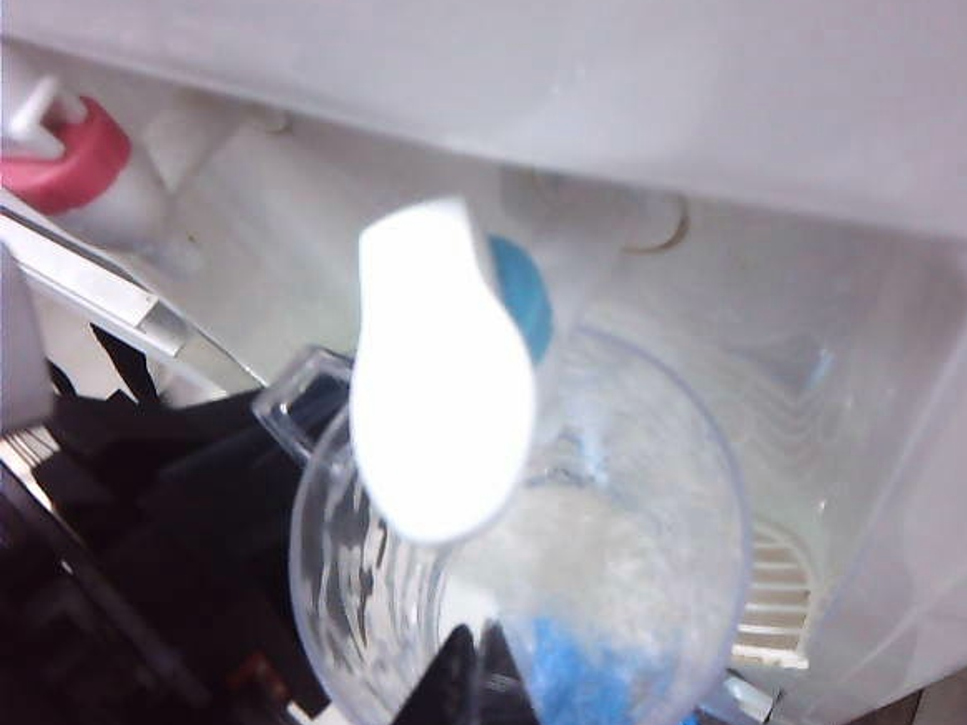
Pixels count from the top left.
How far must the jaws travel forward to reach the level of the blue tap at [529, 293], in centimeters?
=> 3.6 centimeters.
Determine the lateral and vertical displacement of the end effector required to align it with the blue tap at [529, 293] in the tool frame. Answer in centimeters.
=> 0.6 centimeters right / 2.9 centimeters up.
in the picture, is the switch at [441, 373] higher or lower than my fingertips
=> Higher.
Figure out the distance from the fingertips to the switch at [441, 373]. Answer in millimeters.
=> 37 millimeters.
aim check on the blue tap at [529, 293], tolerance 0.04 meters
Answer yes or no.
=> Yes.
